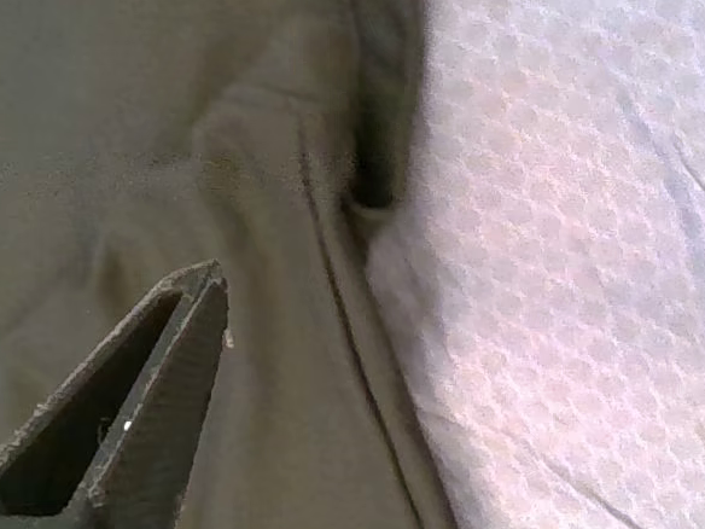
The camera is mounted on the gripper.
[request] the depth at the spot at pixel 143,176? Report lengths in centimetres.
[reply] 22.7 centimetres
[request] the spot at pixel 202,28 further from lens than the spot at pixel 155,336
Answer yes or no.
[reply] yes
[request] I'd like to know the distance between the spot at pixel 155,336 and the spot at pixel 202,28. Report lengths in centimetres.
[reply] 13.3 centimetres
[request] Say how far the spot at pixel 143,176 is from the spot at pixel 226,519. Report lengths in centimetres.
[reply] 9.9 centimetres
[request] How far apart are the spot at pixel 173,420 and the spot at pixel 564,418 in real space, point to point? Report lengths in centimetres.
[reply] 11.7 centimetres
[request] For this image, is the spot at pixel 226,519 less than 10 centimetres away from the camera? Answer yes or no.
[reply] no
